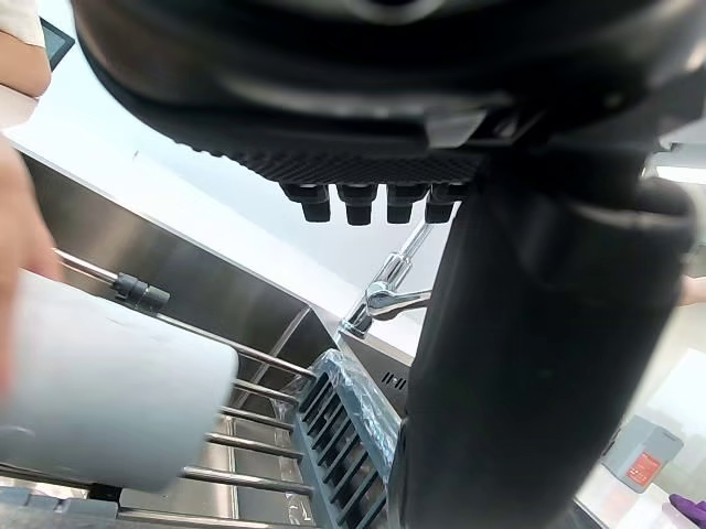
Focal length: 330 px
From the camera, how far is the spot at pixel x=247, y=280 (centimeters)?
43.2 cm.
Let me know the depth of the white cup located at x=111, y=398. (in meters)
0.135 m.
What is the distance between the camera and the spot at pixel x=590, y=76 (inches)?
1.6 in.
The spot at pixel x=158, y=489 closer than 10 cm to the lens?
No.
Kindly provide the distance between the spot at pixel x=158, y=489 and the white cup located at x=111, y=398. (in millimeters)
49 mm.
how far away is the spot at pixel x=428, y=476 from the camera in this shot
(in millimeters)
69 mm.
